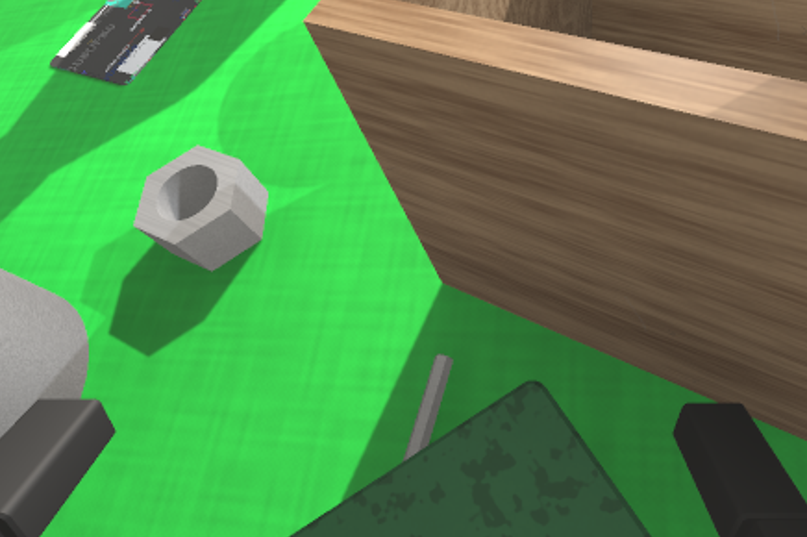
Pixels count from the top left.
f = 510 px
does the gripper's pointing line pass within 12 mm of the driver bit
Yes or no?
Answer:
no
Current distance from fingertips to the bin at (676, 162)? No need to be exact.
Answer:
~61 mm
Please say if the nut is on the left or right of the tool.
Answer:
left
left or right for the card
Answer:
left
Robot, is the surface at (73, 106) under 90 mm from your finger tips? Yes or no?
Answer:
no
